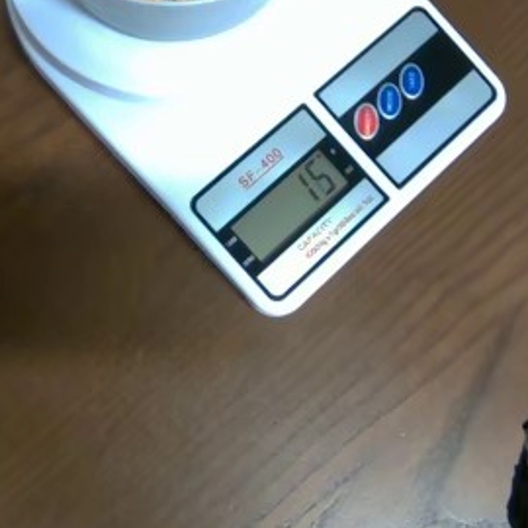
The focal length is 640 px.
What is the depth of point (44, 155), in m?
0.29
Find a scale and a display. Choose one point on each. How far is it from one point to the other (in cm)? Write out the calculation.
Scale: at (284, 126), depth ~ 27.0 cm
Display: at (315, 184), depth ~ 26.9 cm
Difference in the image plane ~ 2.8 cm
Depth difference = 27.0 - 26.9 = 0.1 cm
Straight-line distance = sqrt(difference in the image plane**2 + depth difference**2) = sqrt(2.8**2 + 0.1**2) = 2.8 cm
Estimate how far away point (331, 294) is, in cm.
27.7
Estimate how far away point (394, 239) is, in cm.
28.4
